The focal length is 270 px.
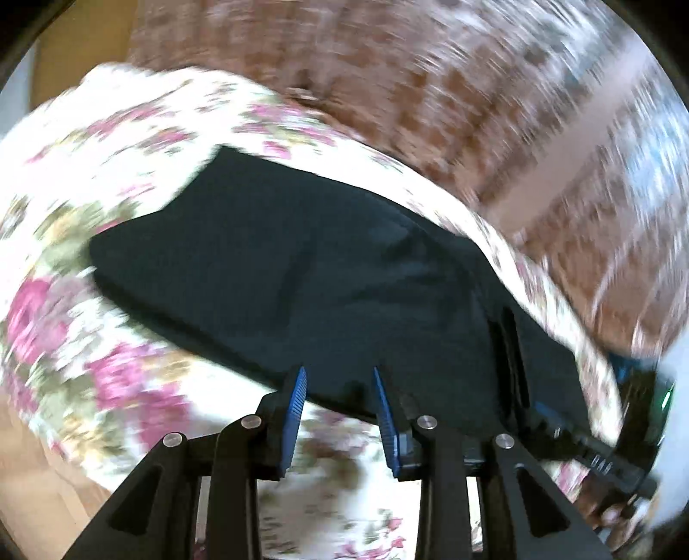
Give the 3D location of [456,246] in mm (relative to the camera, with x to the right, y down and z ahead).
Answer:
(137, -63, 282)

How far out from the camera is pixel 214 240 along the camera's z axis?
0.164m

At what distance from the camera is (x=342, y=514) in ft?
0.387

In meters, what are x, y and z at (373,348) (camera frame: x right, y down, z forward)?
(0.024, 0.033, 0.176)

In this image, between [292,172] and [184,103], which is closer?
[292,172]

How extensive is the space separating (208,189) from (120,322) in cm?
12.8

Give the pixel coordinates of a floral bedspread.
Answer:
[107,141]

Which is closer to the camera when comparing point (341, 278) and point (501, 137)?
point (341, 278)

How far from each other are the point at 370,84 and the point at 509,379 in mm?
509

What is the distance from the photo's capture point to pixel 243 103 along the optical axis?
0.349 meters

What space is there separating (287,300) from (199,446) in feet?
0.361

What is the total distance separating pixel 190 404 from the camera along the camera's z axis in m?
0.119

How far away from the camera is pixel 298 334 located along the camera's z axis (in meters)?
0.157

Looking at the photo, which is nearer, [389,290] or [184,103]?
[389,290]

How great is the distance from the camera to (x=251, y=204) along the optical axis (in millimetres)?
197

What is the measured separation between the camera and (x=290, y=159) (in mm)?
306

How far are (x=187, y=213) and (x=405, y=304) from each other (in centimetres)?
18.7

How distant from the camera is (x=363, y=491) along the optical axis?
0.130 meters
